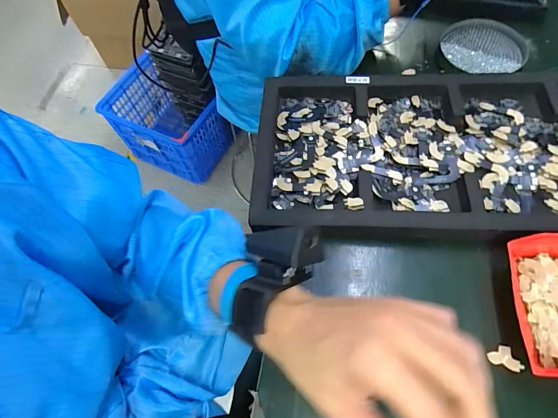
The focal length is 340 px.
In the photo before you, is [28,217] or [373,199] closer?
[28,217]

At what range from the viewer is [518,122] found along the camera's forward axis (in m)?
0.419

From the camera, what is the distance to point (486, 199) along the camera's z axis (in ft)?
1.253

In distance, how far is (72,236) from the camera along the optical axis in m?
0.267

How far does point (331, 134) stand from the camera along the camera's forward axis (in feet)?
1.417

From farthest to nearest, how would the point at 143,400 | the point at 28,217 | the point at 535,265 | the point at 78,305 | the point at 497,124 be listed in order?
the point at 497,124, the point at 143,400, the point at 535,265, the point at 78,305, the point at 28,217

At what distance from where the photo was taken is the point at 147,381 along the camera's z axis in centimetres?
40.2

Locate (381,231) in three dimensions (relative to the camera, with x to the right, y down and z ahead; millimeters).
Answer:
(110, 24, 369)

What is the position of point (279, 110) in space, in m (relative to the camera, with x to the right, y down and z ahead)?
(0.001, -0.135, 0.468)

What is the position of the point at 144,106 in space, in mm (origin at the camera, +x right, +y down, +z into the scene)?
(-505, -383, 1283)

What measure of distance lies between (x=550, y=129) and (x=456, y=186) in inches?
5.37

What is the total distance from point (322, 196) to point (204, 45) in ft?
1.462

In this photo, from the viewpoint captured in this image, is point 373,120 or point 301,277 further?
point 373,120

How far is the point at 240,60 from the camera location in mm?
641

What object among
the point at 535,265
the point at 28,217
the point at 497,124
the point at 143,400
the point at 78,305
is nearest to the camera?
the point at 28,217

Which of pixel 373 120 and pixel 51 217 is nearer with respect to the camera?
pixel 51 217

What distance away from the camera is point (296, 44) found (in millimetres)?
463

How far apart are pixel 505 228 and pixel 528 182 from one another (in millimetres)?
80

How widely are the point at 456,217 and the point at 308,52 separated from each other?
0.290 m

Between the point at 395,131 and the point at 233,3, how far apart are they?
0.255 m

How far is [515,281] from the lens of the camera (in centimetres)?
33.2

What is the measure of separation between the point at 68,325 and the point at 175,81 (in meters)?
1.011

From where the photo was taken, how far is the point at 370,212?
0.369 meters
